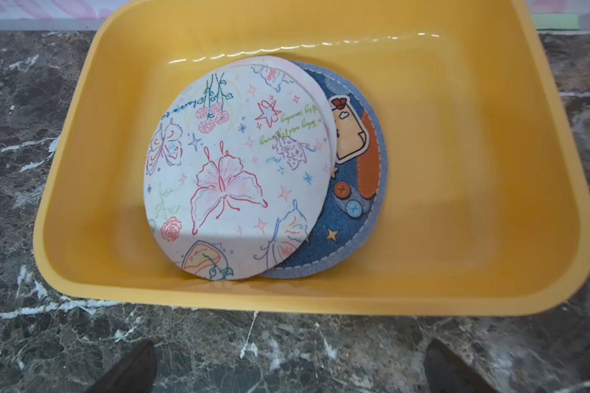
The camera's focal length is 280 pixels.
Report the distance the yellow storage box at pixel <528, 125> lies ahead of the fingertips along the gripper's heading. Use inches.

around 4.6 in

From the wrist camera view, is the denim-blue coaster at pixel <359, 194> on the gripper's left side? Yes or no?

no

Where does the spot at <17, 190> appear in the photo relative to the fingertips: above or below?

above

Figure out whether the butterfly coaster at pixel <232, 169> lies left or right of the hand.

left

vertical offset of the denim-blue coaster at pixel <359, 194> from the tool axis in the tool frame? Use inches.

down by 1.2 in

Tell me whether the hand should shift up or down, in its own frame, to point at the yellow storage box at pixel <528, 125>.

up

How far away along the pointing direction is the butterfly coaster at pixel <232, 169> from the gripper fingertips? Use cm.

around 15.4 cm

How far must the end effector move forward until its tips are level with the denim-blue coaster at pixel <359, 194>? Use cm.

around 13.0 cm

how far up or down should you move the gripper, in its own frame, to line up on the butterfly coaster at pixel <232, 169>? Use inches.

down by 0.9 in

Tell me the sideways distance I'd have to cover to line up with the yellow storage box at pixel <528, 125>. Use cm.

right by 15.5 cm

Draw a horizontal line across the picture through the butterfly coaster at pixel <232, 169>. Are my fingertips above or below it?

below

